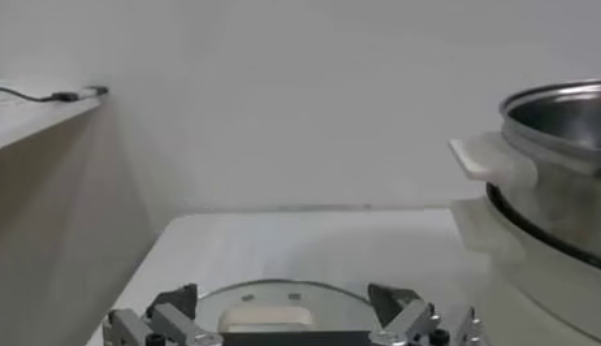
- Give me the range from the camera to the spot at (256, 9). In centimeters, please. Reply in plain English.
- The spot at (256, 9) has a depth from the camera of 60.8 centimeters.
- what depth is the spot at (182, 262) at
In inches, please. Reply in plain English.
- In camera coordinates, the spot at (182, 262) has a depth of 22.3 inches.
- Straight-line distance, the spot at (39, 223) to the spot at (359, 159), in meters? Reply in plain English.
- A straight line from the spot at (39, 223) to the spot at (359, 159) would be 0.577 meters long.
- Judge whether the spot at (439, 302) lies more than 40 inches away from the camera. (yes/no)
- no
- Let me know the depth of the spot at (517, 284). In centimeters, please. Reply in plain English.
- Seen from the camera, the spot at (517, 284) lies at a depth of 34.2 centimeters.
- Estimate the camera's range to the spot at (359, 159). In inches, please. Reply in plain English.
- From the viewpoint of this photo, the spot at (359, 159) is 26.6 inches away.
